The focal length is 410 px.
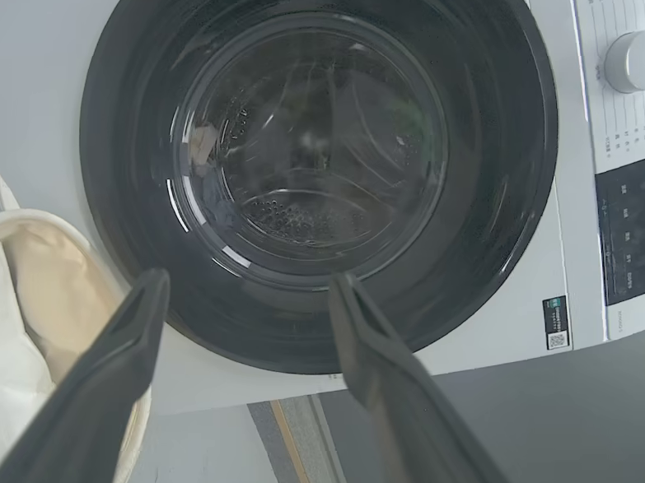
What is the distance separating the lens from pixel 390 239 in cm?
47.7

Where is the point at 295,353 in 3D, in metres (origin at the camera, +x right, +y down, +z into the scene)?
(-0.033, 0.134, 0.473)

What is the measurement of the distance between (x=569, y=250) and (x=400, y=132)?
24.3cm

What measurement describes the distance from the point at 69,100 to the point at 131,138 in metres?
0.089

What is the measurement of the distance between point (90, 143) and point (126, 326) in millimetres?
387

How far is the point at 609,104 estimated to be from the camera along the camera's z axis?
0.454m

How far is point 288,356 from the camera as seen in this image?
47.3cm

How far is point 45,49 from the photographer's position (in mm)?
389

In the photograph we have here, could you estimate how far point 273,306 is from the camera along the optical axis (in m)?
0.482

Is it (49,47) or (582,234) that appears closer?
(49,47)

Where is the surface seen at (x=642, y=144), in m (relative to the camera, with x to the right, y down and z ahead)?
(0.345, -0.106, 0.471)

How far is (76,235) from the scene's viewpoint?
398 mm

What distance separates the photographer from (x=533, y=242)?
0.488 metres

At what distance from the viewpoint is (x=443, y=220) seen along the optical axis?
45.2 cm

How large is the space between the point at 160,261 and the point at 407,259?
28.3 centimetres

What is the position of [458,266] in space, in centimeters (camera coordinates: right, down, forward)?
(14.1, 2.7, 44.4)

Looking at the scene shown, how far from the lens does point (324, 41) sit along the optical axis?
42.3cm

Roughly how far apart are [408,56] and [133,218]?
0.344 m

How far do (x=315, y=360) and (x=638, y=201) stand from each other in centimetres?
41.1

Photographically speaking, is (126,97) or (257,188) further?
(257,188)
